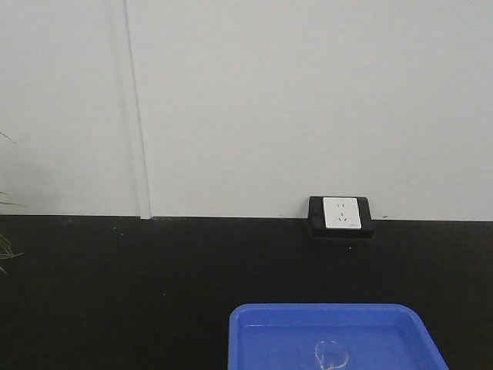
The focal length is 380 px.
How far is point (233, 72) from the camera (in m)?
0.866
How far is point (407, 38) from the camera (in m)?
0.827
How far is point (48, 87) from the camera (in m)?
0.892
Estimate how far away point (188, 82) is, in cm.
87.6
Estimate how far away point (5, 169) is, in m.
0.979
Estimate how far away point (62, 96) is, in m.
0.903
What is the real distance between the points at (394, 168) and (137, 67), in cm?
67.3
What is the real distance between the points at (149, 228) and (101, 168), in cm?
20.0
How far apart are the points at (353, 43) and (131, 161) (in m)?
0.597
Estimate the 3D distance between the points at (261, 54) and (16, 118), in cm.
61.0
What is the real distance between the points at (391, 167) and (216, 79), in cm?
48.9
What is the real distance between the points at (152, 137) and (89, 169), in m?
0.197
